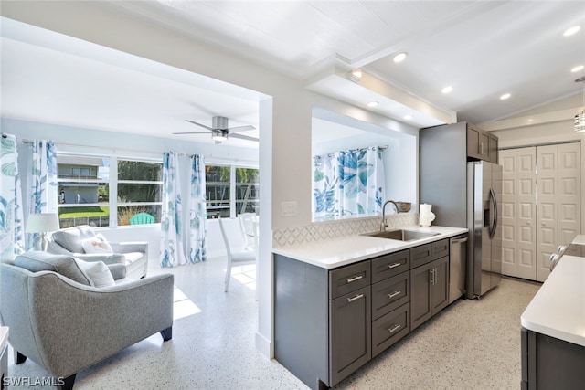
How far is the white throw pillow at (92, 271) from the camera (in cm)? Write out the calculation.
Edges: (74, 258), (115, 283)
True span ~ 40.0 cm
Span in pixels = sqrt((115 - 74)**2 + (283 - 258)**2) = 48 px
Focal length ~ 260 px
Distance = focal length * true span / span in pixels = 260 * 40.0 / 48 = 216.7 cm
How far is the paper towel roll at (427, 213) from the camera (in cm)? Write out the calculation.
Edges: (427, 203), (427, 227)
True span ~ 31.9 cm
Span in pixels = 227 - 203 = 24 px
Distance = focal length * true span / span in pixels = 260 * 31.9 / 24 = 345.6 cm
